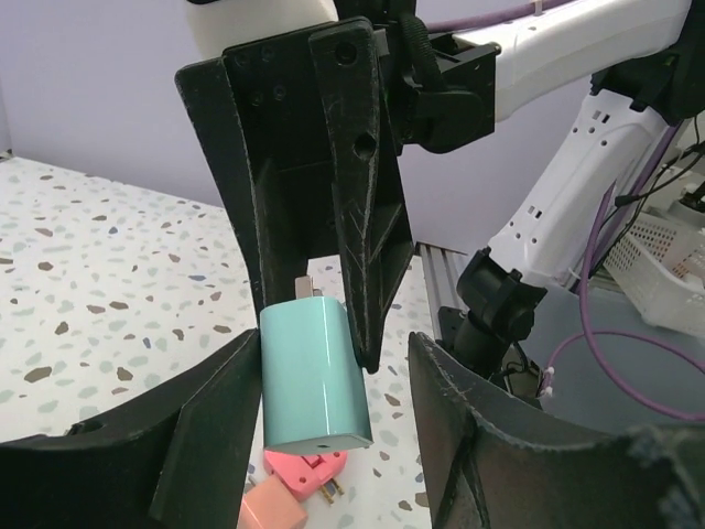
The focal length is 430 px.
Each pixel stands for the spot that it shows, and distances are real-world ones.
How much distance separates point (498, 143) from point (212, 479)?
716 millimetres

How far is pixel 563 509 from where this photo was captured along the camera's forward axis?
4.7 cm

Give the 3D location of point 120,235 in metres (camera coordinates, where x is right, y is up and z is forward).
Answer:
(-0.337, 0.046, 0.601)

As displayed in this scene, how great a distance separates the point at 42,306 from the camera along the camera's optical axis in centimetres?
45.7

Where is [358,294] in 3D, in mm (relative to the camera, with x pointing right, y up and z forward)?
(0, -9, 152)

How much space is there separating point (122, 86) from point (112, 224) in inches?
9.35

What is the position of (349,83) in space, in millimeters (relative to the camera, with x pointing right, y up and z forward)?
(-3, 66, 152)

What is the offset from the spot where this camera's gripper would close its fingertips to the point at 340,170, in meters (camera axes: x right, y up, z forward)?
(0.001, 0.060, 0.009)

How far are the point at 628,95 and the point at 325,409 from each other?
1.346 ft

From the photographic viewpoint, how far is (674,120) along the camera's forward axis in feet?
1.219

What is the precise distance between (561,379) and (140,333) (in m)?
0.529

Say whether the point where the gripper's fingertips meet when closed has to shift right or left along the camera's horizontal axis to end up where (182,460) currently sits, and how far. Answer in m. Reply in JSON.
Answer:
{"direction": "left", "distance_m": 0.024}

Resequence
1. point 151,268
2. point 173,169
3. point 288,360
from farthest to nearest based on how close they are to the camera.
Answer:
1. point 173,169
2. point 151,268
3. point 288,360

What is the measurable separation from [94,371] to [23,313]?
0.115 metres

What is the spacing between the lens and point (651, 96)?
0.361m

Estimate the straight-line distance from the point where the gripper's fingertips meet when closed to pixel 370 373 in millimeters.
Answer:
18

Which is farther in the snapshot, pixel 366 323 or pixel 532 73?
pixel 532 73

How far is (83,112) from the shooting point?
0.706 m

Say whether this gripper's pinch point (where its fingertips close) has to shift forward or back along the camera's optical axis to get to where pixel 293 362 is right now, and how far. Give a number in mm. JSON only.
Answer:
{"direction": "back", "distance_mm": 22}

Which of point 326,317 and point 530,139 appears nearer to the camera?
point 326,317

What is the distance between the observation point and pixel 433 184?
2.462ft

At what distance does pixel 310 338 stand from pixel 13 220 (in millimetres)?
629

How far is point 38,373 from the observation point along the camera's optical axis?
1.289 feet

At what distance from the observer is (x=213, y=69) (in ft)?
0.522

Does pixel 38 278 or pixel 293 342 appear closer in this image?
pixel 293 342

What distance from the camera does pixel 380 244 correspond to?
6.84 inches

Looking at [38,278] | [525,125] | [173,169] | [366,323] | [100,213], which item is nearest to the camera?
[366,323]
